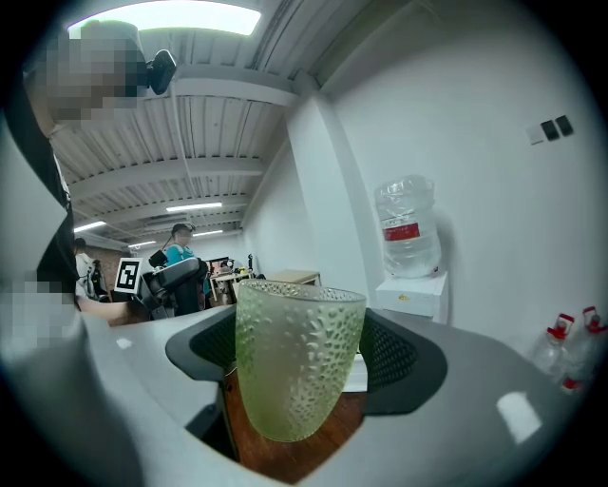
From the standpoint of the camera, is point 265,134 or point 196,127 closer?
point 196,127

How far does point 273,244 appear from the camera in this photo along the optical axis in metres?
3.17

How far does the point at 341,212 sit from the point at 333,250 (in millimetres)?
322

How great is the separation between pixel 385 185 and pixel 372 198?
1.585 ft

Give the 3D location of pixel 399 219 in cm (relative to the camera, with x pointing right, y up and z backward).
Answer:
(40.9, 8.7, -54.3)

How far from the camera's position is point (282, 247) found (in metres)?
2.77

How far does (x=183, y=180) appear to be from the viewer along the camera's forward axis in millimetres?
2560

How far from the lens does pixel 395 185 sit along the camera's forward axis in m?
0.54

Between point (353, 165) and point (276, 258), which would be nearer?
point (353, 165)

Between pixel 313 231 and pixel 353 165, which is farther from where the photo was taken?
pixel 313 231

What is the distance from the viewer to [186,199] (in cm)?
335.3

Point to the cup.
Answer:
[294, 358]

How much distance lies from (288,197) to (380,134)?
1.61 meters

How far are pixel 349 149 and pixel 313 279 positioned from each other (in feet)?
4.65

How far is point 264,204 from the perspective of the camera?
323.8cm

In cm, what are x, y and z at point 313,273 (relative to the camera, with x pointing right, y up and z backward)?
(12.4, -43.0, -179.4)

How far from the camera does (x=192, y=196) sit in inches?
131.14

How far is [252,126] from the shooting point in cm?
184.0
